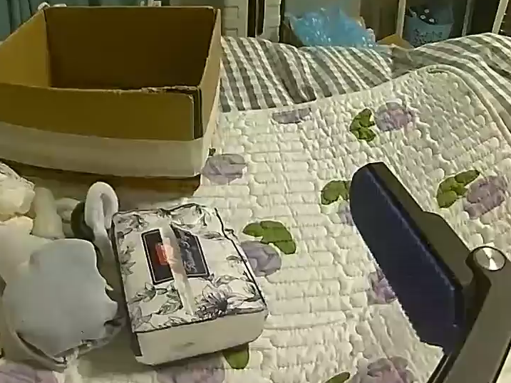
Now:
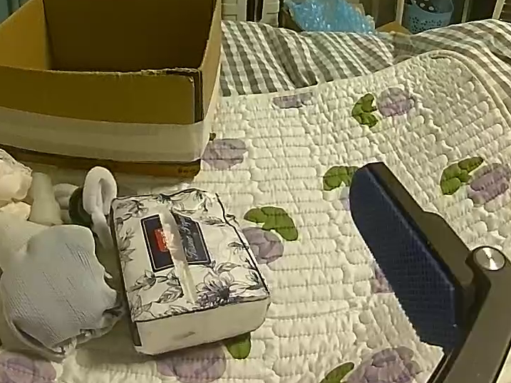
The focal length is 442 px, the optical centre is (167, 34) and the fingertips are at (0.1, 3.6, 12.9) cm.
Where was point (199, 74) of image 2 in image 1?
[198, 92]
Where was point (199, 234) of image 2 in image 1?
[198, 248]
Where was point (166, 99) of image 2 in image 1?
[166, 116]
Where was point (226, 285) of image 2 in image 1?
[224, 297]
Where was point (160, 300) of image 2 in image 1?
[160, 311]
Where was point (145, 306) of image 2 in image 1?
[145, 317]
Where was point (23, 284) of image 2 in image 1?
[26, 296]
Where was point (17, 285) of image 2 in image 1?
[20, 296]
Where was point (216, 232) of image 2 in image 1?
[214, 246]
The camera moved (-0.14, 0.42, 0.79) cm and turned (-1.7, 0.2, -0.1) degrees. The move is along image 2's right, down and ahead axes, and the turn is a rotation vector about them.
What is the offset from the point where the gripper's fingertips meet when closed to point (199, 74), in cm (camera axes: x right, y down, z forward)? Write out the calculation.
Match in image 1: (198, 92)
Lens distortion: small
With the camera's turn undone = (198, 92) rotated by (1.7, -0.2, 0.1) degrees = (196, 79)
Disparity in y = 79 − 74 = 5 px, too small to triangulate
Depth by eye ≈ 33.6 cm
Right of the camera = (x − centre x) × depth / focal length = (199 − 167) × 33.6 / 442 = 2.4 cm
Down from the camera = (y − centre y) × depth / focal length = (74 − 34) × 33.6 / 442 = 3.0 cm
Offset = (right, down, depth) − fingertips = (2.4, 3.0, 33.6) − (0.1, 3.6, 12.9) = (2.3, -0.6, 20.7) cm
Between the fingers? no
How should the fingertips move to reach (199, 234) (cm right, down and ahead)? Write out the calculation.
Match in image 1: (198, 248)
Lens distortion: too large to triangulate
Depth by eye ≈ 26.2 cm
Right of the camera ≈ 2.0 cm
Down from the camera ≈ 12.8 cm
Offset = (right, down, depth) − fingertips = (2.0, 12.8, 26.2) − (0.1, 3.6, 12.9) = (1.9, 9.2, 13.3) cm
Between the fingers? no
